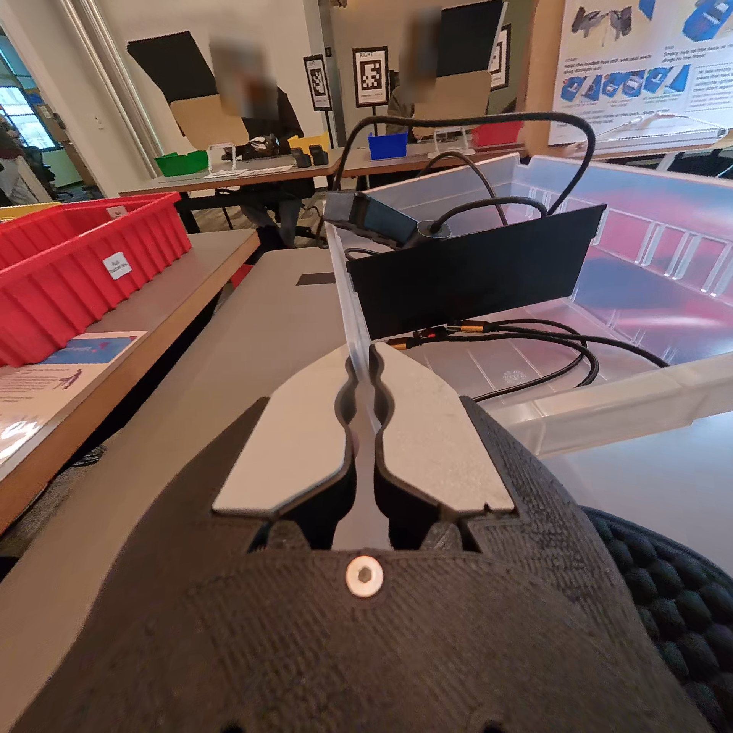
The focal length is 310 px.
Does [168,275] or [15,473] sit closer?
[15,473]

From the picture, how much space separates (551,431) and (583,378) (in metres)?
0.116

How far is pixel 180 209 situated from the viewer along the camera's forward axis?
1.811 meters

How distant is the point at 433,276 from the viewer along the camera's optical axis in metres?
0.229

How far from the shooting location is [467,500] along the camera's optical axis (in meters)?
0.066

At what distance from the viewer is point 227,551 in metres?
0.056

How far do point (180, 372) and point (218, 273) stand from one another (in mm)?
215

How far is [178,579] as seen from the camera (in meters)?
0.053

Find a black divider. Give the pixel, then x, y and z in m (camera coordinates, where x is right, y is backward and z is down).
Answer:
(476,273), at (0.083, -0.231, -0.070)

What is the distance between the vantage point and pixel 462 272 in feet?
0.753

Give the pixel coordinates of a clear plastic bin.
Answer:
(594, 396)

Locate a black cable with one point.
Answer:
(556, 117)

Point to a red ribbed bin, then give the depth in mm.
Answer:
(91, 270), 434 mm

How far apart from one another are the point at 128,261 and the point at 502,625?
2.092 ft

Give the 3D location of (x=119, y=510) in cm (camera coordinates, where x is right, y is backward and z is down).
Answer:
(-22.4, -27.8, 13.0)

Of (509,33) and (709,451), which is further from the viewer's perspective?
(509,33)

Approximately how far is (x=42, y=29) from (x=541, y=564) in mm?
5774

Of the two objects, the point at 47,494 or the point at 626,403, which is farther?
the point at 47,494

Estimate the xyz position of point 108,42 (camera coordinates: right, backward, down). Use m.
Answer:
(-2.847, -3.390, -3.571)

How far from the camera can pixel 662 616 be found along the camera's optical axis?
173 mm

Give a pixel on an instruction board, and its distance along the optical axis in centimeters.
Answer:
[634,71], 45.4 centimeters

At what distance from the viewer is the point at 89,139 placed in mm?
3650

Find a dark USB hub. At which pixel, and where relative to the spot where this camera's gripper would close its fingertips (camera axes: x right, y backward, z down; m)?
(376,218), offset (0.008, -0.076, -0.097)
